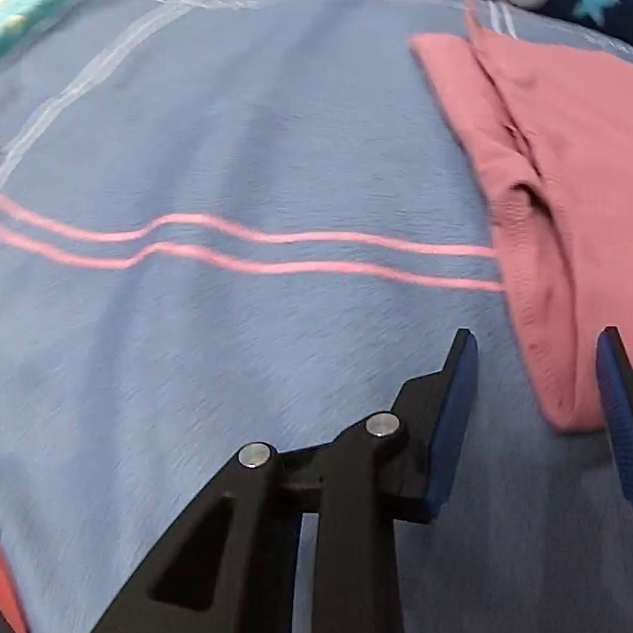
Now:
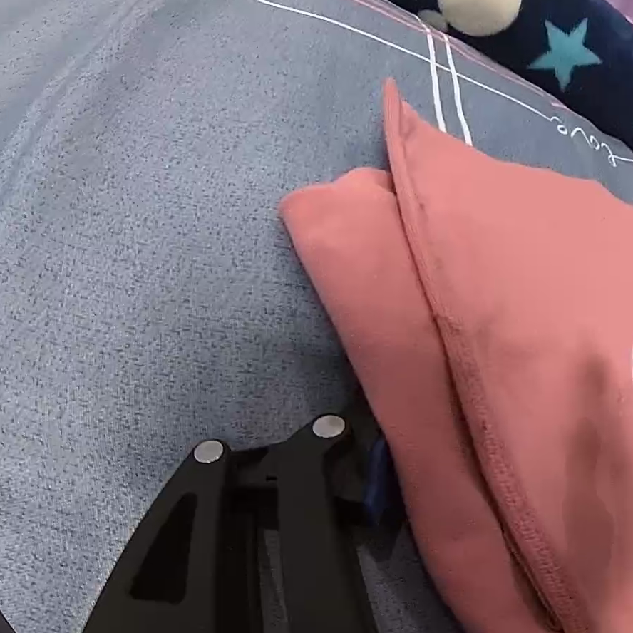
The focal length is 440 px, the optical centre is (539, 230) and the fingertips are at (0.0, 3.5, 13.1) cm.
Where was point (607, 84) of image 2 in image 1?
[626, 13]
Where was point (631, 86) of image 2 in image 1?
out of view
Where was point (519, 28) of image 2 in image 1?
out of view
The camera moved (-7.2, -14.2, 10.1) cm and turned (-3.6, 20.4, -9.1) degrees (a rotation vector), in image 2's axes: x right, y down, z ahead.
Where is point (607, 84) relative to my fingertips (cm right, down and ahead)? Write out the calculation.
In image 1: (626, 13)
Lens distortion: too large to triangulate
Depth ≈ 32.8 cm
Right of the camera ≈ 5.3 cm
Down from the camera ≈ -11.4 cm
Offset = (right, down, depth) − fingertips = (5.3, -11.4, 32.8) − (0.0, 3.5, 13.1) = (5.3, -14.9, 19.7) cm
Between the fingers? no
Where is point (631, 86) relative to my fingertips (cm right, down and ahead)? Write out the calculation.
In image 1: out of view, so can't triangulate
Depth ≈ 32.9 cm
Right of the camera ≈ 7.3 cm
Down from the camera ≈ -11.4 cm
Offset = (right, down, depth) − fingertips = (7.3, -11.4, 32.9) − (0.0, 3.5, 13.1) = (7.3, -14.9, 19.8) cm
Between the fingers? no
